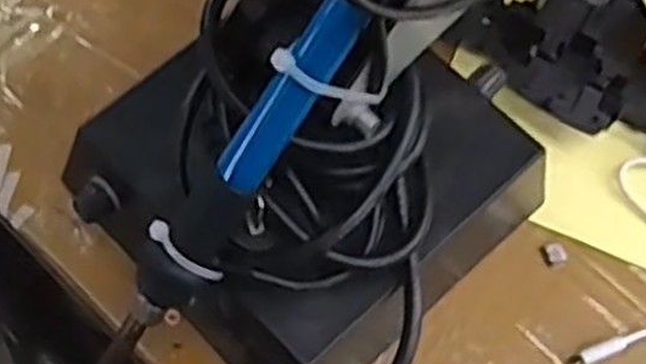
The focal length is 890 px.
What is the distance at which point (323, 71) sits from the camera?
24.9cm

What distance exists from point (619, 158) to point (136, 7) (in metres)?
0.223

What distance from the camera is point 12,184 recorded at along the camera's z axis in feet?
1.178

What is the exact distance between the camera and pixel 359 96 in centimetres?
27.5

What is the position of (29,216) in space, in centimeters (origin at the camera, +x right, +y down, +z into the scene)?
(-12.0, 1.4, 35.6)

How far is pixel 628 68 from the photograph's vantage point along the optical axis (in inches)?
16.06

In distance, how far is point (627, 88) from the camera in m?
0.404

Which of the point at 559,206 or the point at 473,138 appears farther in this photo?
the point at 559,206

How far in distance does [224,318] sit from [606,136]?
0.190 meters

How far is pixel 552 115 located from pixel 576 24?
0.054 metres

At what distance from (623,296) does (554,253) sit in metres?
0.031

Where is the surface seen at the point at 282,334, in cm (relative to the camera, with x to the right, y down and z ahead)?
(-1.3, 5.1, 29.6)

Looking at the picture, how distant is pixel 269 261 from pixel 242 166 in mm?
35

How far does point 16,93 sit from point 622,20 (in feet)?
0.888

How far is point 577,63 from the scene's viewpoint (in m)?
0.401

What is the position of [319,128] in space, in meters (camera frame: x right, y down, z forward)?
(-0.001, -0.016, 0.277)

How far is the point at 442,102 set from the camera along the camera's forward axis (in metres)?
0.332

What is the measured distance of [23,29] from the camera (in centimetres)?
39.2

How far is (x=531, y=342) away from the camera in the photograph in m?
0.356

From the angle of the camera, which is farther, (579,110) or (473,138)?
(579,110)

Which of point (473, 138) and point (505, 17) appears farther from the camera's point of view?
point (505, 17)
